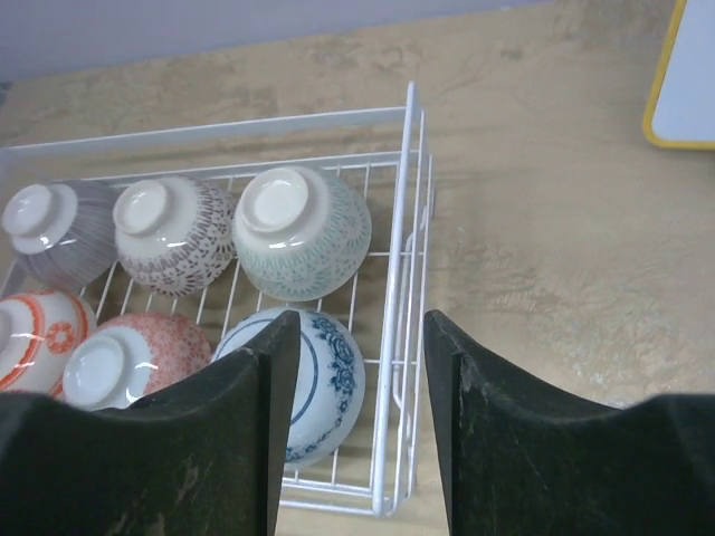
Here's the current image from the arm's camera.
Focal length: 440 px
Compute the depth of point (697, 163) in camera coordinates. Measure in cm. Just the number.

35.7

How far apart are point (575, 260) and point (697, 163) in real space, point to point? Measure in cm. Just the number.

13.1

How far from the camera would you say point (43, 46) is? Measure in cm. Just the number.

59.1

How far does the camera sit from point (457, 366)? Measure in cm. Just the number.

9.6

